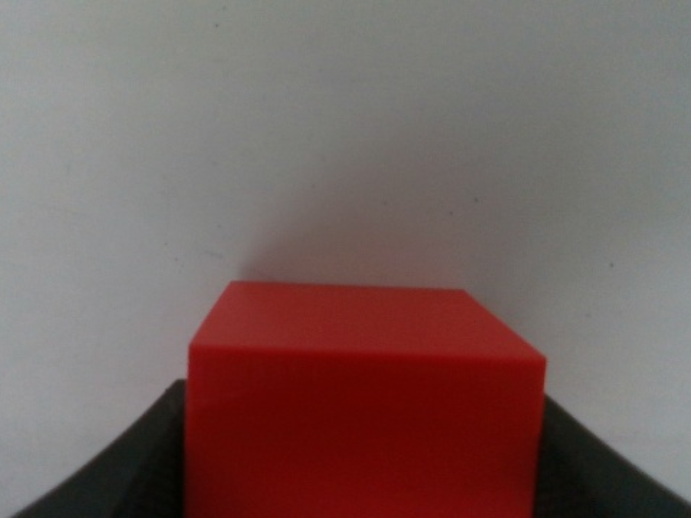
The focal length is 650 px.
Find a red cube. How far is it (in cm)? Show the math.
Location: (364, 403)
Endpoints: (186, 400), (543, 400)
Apparent size = 543 - 186 = 357 px
Real size ~ 5.5 cm
Depth = focal length * real size / apparent size = 650 * 5.5 / 357 = 10.0 cm
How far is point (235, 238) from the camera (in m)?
0.139
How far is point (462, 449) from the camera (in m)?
0.100
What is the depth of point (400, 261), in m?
0.142
